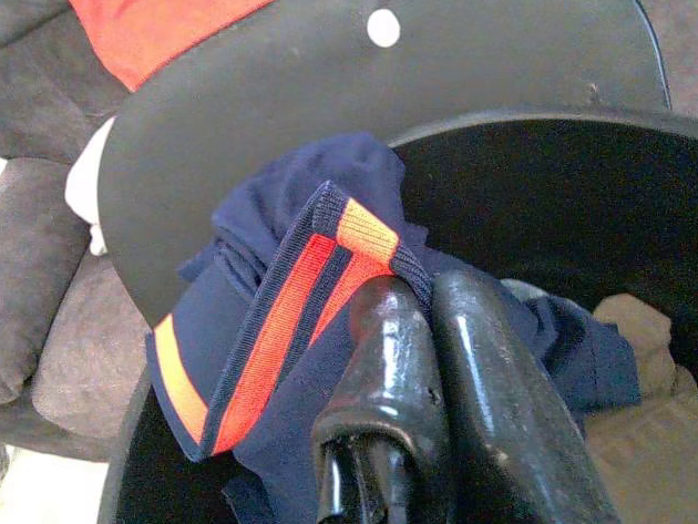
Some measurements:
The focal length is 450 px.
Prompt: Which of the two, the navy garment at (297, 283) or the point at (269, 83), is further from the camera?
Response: Comparing the navy garment at (297, 283) with the point at (269, 83), the object at greater depth is the point at (269, 83).

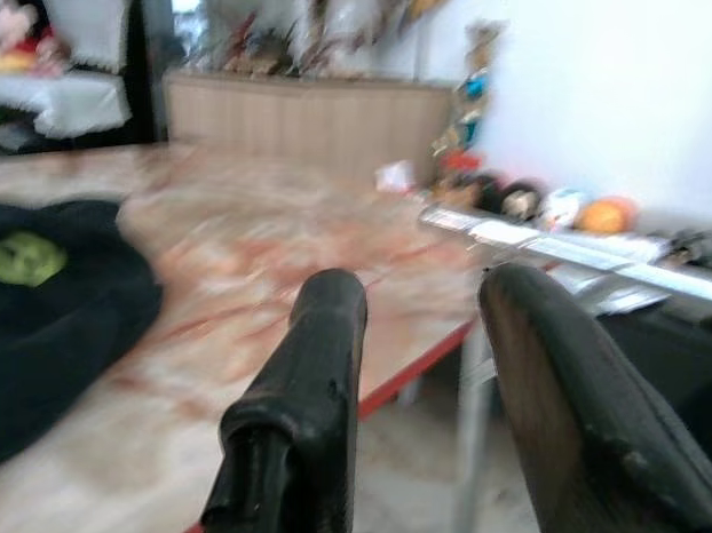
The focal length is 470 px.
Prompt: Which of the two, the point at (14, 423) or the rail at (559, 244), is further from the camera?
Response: Comparing the point at (14, 423) with the rail at (559, 244), the object at greater depth is the rail at (559, 244).

